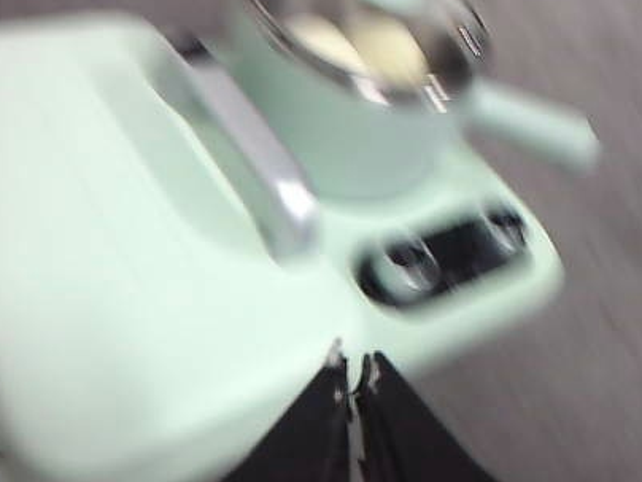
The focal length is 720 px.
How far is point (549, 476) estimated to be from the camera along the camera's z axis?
422 mm

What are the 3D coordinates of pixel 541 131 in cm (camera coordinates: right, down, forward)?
(13.9, -6.9, 44.7)

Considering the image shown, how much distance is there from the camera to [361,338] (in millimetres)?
340

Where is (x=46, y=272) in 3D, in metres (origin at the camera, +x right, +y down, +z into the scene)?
(-0.117, 0.013, 0.318)

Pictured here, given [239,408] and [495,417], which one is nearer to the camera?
[239,408]

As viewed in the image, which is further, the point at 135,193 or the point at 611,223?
the point at 611,223

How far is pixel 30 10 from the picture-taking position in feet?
1.842

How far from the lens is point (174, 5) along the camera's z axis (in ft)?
2.037

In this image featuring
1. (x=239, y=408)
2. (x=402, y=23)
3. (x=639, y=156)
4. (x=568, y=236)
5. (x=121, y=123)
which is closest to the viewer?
(x=239, y=408)

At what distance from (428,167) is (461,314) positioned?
0.094 meters

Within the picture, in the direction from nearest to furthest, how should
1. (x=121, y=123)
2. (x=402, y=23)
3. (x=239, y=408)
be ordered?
(x=239, y=408) < (x=121, y=123) < (x=402, y=23)

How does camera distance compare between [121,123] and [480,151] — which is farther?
[480,151]

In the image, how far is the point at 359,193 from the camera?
0.429 meters

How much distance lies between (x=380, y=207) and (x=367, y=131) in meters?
0.066

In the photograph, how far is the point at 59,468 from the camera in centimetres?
27.4

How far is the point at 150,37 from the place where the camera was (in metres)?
0.439

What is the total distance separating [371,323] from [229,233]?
9.1 cm

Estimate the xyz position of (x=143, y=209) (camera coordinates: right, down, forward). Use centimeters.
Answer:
(-8.5, -1.5, 35.0)

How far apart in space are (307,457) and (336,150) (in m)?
0.325

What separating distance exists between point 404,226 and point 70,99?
0.202 m

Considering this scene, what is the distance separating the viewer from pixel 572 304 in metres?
0.521

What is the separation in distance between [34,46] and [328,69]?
166 millimetres

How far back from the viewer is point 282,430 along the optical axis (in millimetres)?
96
